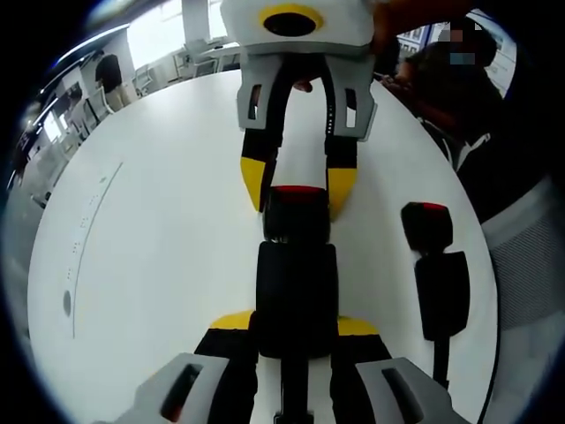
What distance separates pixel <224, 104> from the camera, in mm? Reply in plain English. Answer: From the lens, pixel <224, 104> is about 275 millimeters away.
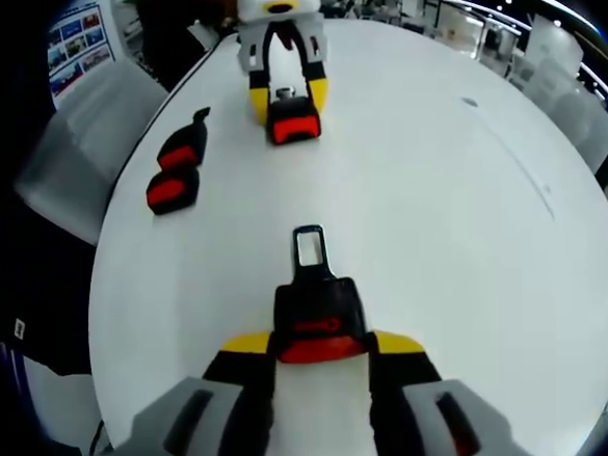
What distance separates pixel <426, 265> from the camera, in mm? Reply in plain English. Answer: From the lens, pixel <426, 265> is about 138 millimeters away.
